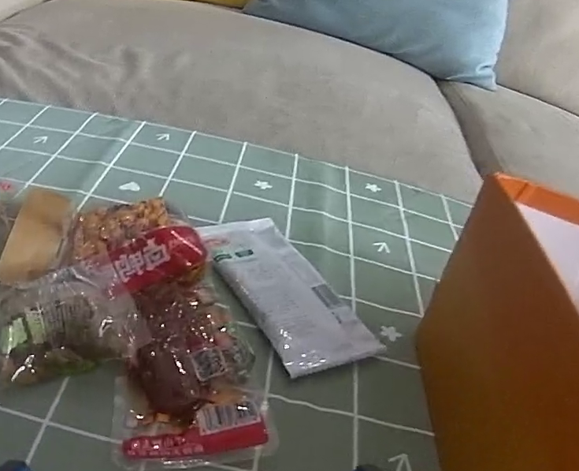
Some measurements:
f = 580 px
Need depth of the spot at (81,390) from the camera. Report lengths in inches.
Roughly 10 in.
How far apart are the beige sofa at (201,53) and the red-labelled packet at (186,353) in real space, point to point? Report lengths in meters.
Straight line: 0.53 m.
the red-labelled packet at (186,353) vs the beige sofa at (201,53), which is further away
The beige sofa is farther.
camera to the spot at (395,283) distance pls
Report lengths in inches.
Somewhere near 16 in.
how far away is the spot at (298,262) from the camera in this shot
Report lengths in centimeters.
Depth: 37 cm.
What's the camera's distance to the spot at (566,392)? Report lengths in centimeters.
19 cm or so.
